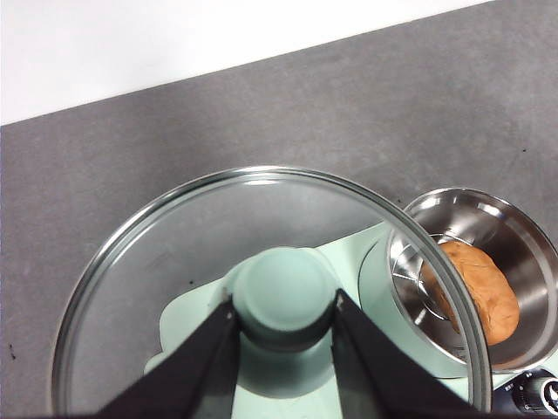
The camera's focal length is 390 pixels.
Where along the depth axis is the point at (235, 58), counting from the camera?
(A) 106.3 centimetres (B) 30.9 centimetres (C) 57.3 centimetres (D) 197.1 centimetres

C

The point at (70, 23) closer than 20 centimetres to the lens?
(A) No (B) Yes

A

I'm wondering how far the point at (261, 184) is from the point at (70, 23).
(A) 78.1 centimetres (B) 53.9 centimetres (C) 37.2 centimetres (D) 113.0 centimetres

C

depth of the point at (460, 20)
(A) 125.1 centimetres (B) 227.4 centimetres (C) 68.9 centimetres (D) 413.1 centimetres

C

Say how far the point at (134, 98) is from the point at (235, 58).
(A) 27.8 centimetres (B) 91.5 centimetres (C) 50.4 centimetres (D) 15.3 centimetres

D

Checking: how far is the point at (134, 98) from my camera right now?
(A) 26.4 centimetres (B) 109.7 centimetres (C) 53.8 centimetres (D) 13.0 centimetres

C

